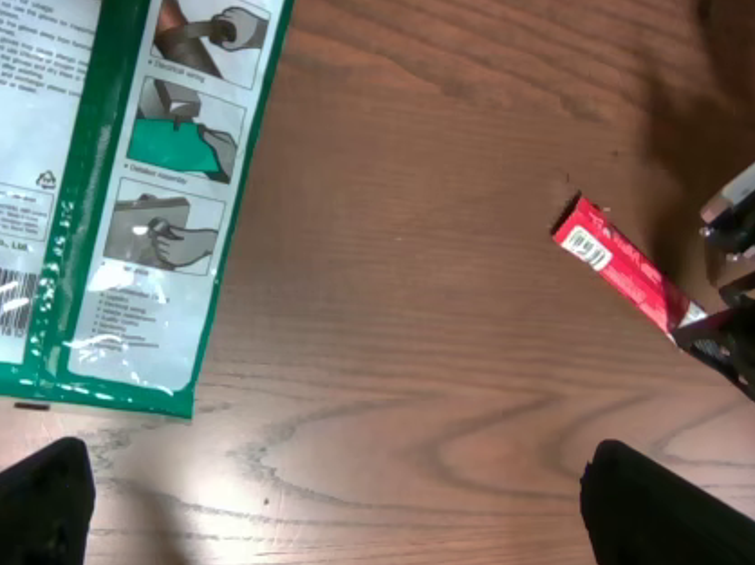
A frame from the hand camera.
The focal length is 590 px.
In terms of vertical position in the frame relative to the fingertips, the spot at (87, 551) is further down.
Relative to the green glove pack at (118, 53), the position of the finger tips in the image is lower.
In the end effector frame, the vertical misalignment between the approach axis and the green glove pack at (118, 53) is 4.2cm up.
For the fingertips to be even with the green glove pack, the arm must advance 20.4cm.
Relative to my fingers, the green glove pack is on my left.
